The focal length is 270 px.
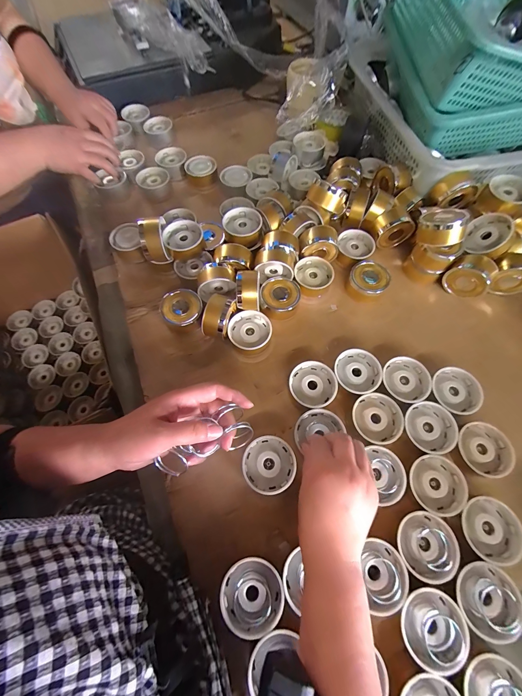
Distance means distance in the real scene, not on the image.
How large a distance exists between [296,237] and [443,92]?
0.29 m

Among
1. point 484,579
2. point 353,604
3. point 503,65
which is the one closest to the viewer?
point 353,604

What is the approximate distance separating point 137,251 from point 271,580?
1.773ft

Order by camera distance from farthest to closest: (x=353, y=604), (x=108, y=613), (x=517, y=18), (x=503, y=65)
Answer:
1. (x=517, y=18)
2. (x=503, y=65)
3. (x=353, y=604)
4. (x=108, y=613)

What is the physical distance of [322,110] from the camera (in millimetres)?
557

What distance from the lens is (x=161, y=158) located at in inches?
25.01

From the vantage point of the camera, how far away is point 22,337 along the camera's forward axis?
2.556ft

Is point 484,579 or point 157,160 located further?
point 157,160

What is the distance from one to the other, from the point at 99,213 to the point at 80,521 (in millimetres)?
657

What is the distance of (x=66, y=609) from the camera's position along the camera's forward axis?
0.558ft

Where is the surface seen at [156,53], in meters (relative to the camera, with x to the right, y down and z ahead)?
(-0.266, -0.749, 0.691)

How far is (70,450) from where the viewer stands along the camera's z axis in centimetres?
26.7

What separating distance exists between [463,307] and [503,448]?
23.1 cm

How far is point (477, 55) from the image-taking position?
36.2cm

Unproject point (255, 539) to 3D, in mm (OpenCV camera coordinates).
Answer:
(-7, 239, 340)

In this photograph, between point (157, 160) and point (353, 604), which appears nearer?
point (353, 604)

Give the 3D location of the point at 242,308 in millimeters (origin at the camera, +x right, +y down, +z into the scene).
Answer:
(-30, -64, 436)

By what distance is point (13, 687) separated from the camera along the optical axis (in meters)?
0.14

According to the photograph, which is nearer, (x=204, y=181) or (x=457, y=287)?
(x=457, y=287)

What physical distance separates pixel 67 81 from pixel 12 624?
102.0 cm

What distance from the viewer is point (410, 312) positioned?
462mm

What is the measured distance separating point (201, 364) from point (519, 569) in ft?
1.60

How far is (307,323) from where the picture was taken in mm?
452
